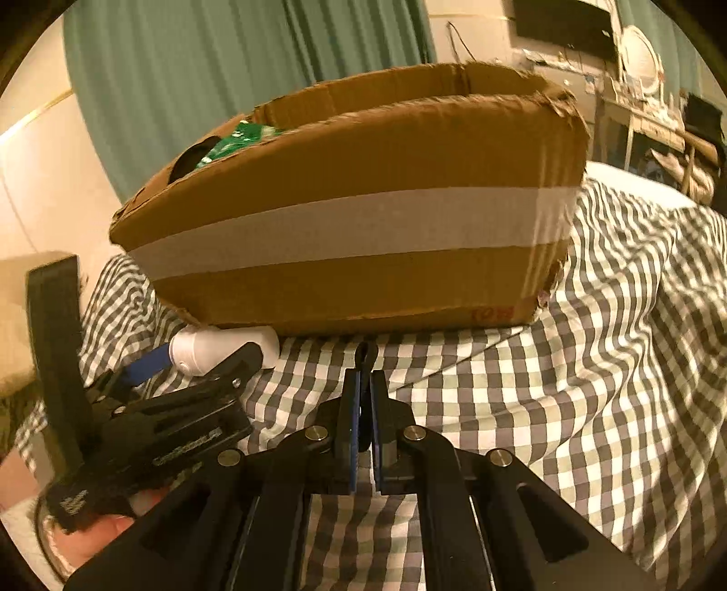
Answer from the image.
- what depth is the surface at column 343, row 498 at
(in metres)
- approx. 0.131 metres
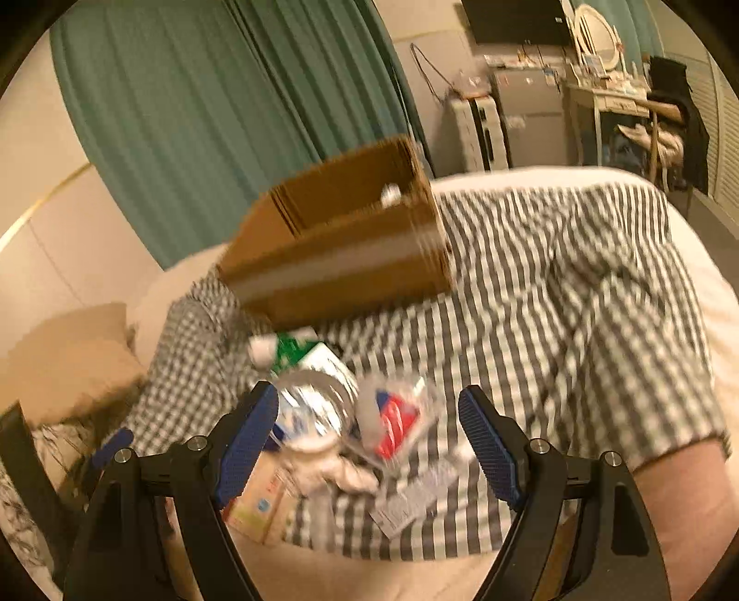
- what depth is the surface at column 259, row 177 at
(in metres)
- approx. 1.450 metres
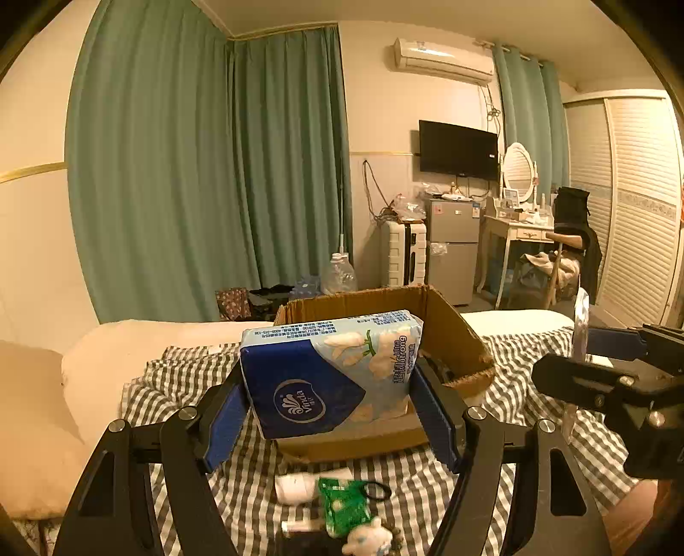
- what depth is the surface at column 423, row 451 at
(in metres)
- approx. 0.312 metres
